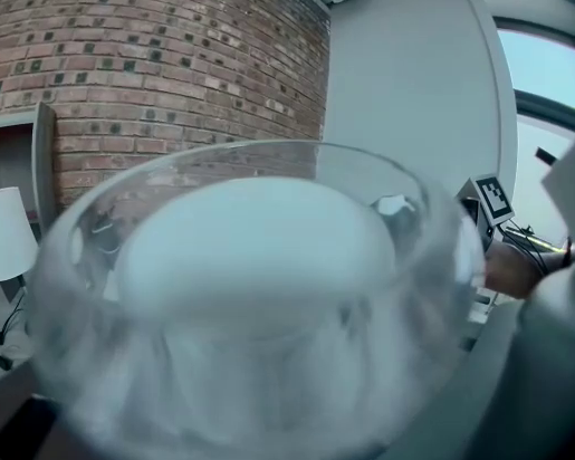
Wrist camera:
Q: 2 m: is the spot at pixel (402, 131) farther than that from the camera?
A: No.
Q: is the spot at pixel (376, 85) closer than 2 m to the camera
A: Yes.
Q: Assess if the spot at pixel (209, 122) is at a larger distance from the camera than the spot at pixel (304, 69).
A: No.
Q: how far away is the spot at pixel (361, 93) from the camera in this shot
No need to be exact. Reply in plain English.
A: The range from the camera to the spot at pixel (361, 93) is 0.90 m.
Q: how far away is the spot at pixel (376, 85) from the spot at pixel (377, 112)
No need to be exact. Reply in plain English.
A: The spot at pixel (377, 112) and the spot at pixel (376, 85) sit about 0.20 m from each other.
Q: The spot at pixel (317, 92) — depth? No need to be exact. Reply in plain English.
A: The spot at pixel (317, 92) lies at roughly 0.93 m from the camera.
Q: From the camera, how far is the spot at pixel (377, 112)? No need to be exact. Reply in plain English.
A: The distance from the camera to the spot at pixel (377, 112) is 0.89 m.
